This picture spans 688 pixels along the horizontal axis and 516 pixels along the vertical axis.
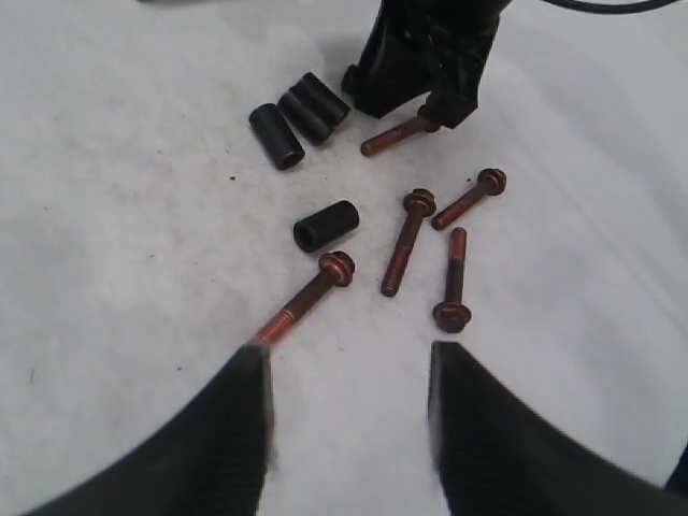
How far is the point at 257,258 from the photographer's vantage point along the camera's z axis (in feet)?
0.829

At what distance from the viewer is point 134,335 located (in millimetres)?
211

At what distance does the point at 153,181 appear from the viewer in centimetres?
24.7

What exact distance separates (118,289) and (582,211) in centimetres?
32.0

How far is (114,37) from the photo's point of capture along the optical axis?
0.276 m

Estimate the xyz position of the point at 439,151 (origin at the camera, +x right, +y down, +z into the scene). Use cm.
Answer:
(6.2, -5.6, 35.1)

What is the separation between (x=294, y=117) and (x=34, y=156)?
0.129 metres

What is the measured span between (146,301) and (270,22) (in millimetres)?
203

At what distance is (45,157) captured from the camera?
23.0 centimetres

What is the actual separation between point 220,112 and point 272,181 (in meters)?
0.047

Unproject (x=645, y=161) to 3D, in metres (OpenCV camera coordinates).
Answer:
(0.263, -0.064, 0.469)

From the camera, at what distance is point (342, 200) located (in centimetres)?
28.5

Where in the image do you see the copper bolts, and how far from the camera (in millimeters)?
(403, 242), 291 millimeters

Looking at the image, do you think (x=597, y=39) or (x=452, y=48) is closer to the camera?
(x=452, y=48)

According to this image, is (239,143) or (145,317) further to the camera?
(239,143)

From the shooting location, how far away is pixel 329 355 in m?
0.245

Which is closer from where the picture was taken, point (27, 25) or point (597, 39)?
point (27, 25)

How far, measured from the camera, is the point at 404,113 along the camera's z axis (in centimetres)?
35.4
